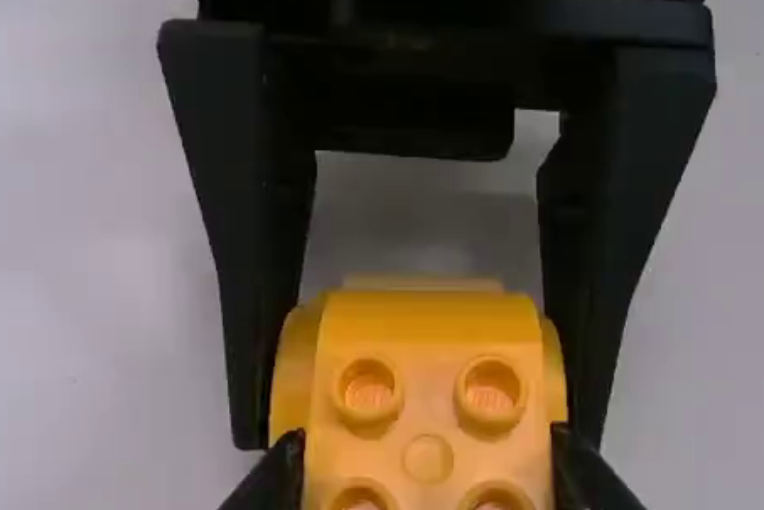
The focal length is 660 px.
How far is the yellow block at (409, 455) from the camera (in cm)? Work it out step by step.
Actual size: about 3.1 cm
Endpoints: (306, 455), (548, 455)
Apparent size = 548 - 306 = 242 px
Depth = focal length * actual size / apparent size = 660 * 3.1 / 242 = 8.5 cm
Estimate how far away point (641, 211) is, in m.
0.11
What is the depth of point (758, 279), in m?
0.18
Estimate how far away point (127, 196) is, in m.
0.18
